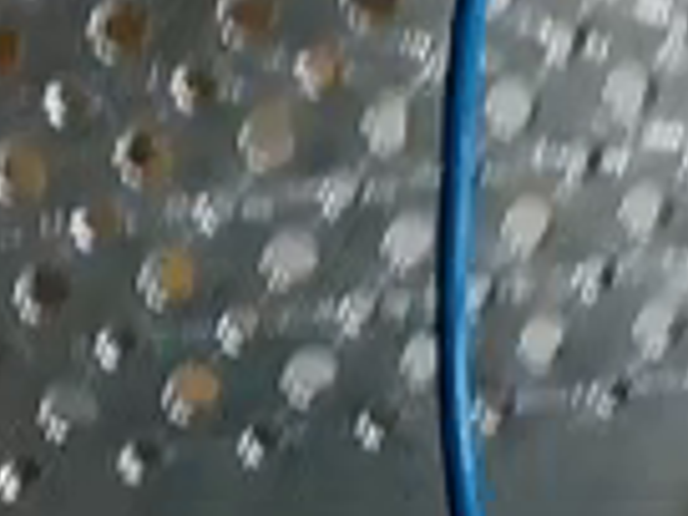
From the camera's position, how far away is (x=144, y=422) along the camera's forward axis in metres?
0.26

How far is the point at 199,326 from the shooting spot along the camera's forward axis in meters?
0.25

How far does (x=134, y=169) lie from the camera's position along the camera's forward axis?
0.25m

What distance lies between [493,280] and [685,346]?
0.114ft

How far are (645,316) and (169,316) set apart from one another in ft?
0.26

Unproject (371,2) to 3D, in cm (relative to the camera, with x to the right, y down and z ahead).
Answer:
(0.5, -4.1, 25.0)

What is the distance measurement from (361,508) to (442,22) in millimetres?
81

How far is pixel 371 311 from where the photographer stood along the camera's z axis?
254 millimetres

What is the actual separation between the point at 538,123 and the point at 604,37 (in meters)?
0.02

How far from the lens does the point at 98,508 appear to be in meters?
0.26

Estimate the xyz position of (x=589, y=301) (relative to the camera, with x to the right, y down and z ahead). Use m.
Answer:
(0.041, 0.007, 0.253)

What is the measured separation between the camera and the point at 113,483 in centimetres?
25.6

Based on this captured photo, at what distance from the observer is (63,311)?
10.00 inches

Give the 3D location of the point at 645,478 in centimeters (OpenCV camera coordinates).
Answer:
(5.1, 3.8, 25.6)

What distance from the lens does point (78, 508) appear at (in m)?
0.26

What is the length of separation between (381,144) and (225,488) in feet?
0.21

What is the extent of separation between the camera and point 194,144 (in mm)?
252

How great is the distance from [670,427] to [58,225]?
0.350ft
